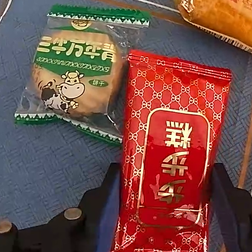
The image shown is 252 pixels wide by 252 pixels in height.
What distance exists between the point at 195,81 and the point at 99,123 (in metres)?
0.055

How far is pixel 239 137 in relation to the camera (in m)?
0.127

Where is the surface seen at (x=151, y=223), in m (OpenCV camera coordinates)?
(0.012, 0.050, 0.114)

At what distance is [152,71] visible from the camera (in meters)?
0.120

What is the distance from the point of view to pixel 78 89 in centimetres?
11.7

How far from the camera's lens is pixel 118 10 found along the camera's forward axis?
12.8 cm

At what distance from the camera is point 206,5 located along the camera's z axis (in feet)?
0.328

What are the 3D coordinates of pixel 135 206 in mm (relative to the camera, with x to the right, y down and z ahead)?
(4, 41, 115)

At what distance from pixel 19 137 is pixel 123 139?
0.224ft

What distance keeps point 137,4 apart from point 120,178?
109 millimetres

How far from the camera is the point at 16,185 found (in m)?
0.134

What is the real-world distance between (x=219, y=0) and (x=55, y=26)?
0.092 meters

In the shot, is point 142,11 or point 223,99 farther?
point 142,11

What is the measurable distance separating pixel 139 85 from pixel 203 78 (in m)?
0.035

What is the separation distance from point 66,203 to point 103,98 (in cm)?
6.4

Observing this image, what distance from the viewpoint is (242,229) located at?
70mm

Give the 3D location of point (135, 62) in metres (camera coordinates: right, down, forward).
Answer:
(0.004, -0.032, 0.118)

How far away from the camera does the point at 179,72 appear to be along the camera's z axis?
12.0 cm

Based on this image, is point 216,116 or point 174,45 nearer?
point 216,116

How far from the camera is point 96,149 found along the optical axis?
13.3 centimetres

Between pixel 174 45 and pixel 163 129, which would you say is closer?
pixel 163 129
